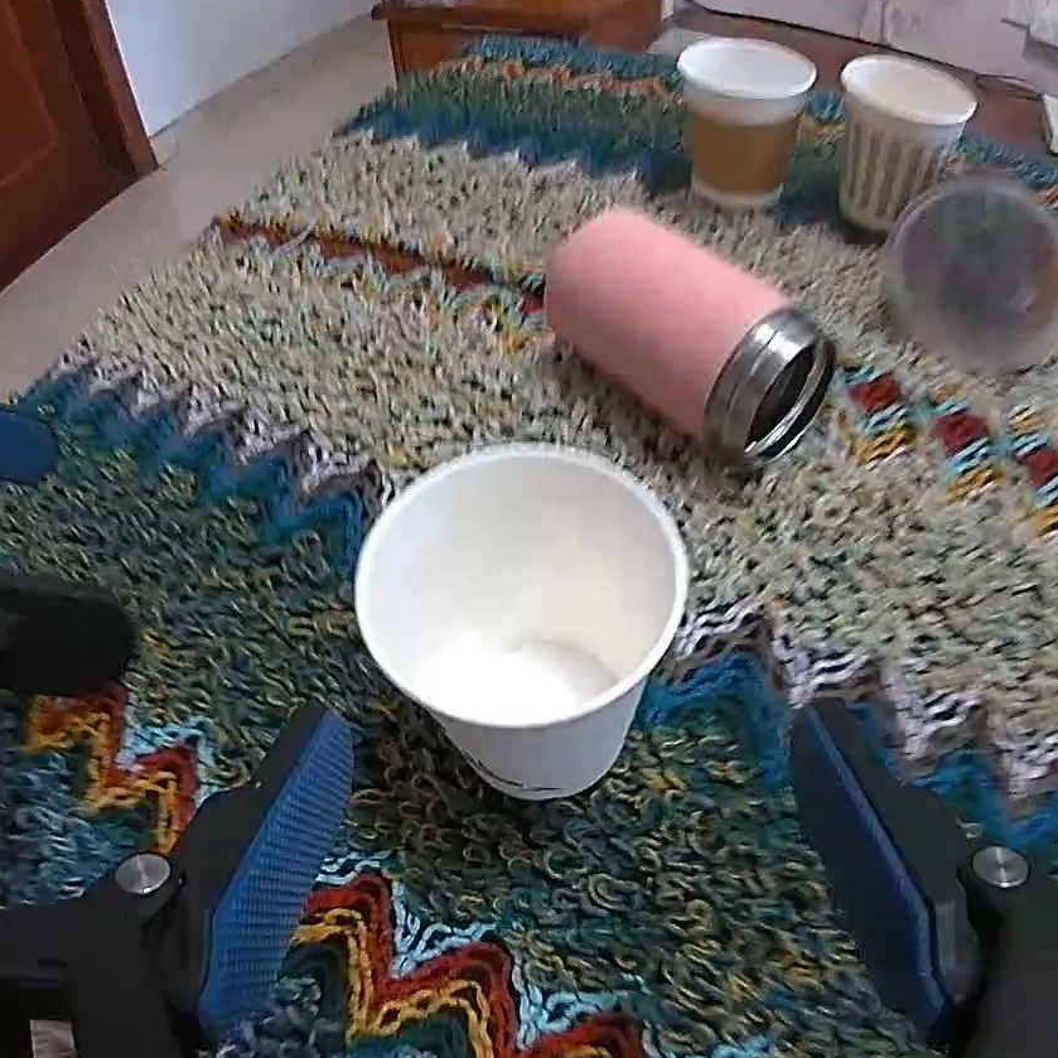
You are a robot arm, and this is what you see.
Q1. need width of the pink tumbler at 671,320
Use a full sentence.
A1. A gripper closing on the pink tumbler at 671,320 needs an opening of about 5.9 cm.

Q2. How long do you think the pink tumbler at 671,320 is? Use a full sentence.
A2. Measured along its longest side, the pink tumbler at 671,320 is about 11.9 cm.

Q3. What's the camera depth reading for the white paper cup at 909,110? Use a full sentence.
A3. In camera coordinates, the white paper cup at 909,110 has a depth of 32.6 cm.

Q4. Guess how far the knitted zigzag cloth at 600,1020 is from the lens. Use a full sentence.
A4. As far as I can tell, the knitted zigzag cloth at 600,1020 is 18.0 cm from the camera.

